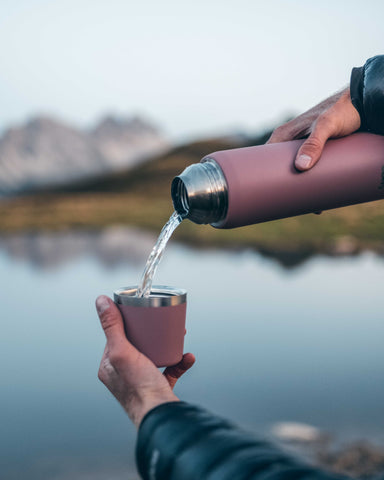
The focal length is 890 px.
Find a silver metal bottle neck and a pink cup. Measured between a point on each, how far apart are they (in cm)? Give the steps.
Silver metal bottle neck: at (201, 193), depth ≈ 88.2 cm
Pink cup: at (155, 322), depth ≈ 92.3 cm
Gap in the image plane ≈ 14.0 cm
Depth gap = 92.3 - 88.2 = 4.1 cm
Distance = sqrt(gap in the image plane^2 + depth gap^2) = sqrt(14.0^2 + 4.1^2) = 14.6 cm
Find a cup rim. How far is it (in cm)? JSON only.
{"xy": [153, 299], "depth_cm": 92.0}
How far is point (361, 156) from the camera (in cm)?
91.4
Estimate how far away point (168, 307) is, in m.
0.931
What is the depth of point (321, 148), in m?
0.903
